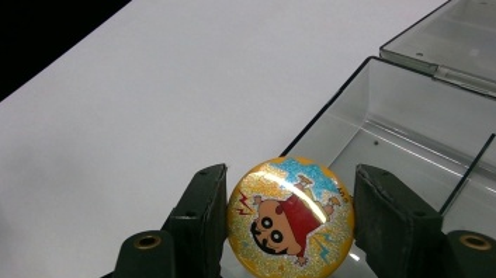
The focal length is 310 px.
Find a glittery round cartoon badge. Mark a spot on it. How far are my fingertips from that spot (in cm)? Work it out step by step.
Where the fingertips would meet: pixel (287, 186), depth: about 11.2 cm
Glittery round cartoon badge: pixel (290, 208), depth: about 8.9 cm
Ahead = object depth - fingertip depth = 8.9 - 11.2 = -2.3 cm
Right of the fingertips: about -0.1 cm
Down from the fingertips: about 0.5 cm
Distance = sqrt(ahead^2 + right^2 + down^2) = sqrt((-2.3)^2 + (-0.1)^2 + 0.5^2) = 2.4 cm
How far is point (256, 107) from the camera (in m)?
0.213
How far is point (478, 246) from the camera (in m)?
0.064
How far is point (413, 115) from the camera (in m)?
0.156
